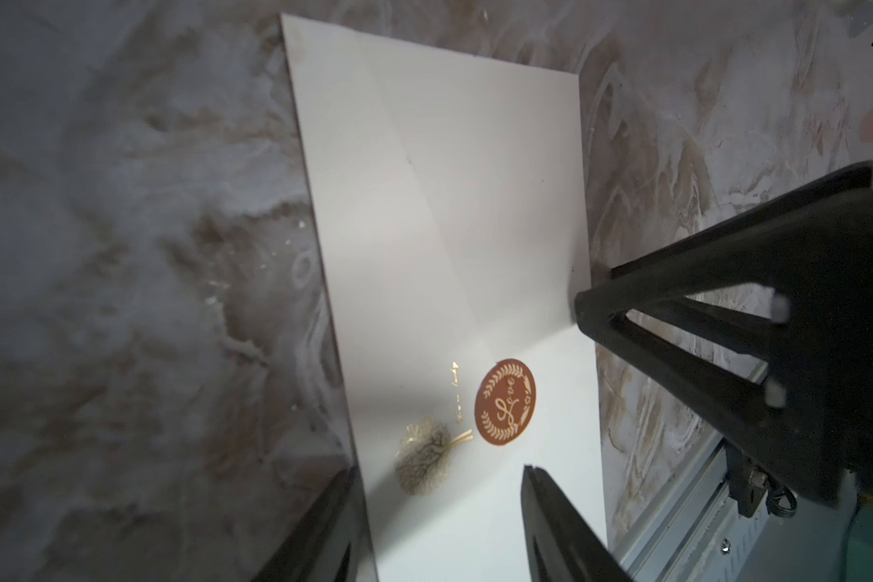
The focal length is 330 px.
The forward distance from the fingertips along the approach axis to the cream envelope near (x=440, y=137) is 5.3 centimeters.
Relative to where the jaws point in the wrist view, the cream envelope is 8.3 centimeters up.
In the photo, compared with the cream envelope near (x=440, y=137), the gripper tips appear lower.
